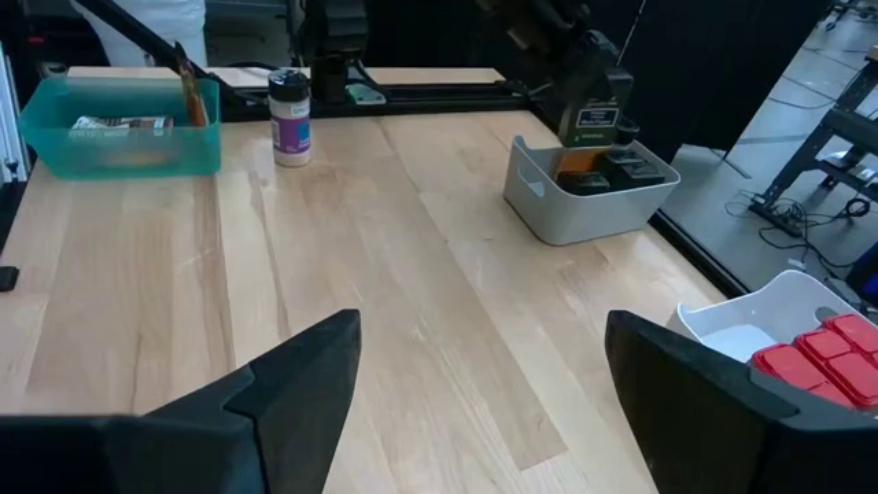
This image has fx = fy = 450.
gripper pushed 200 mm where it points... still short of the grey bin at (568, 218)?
Yes
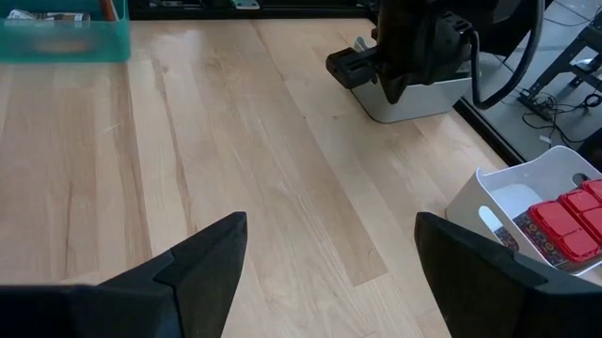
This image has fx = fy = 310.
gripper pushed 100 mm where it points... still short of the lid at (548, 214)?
Yes
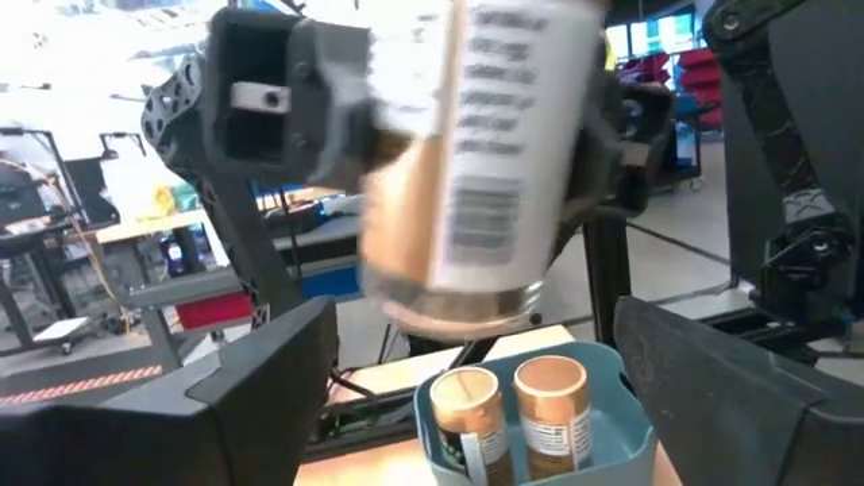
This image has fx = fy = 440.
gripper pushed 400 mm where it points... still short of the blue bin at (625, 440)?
No
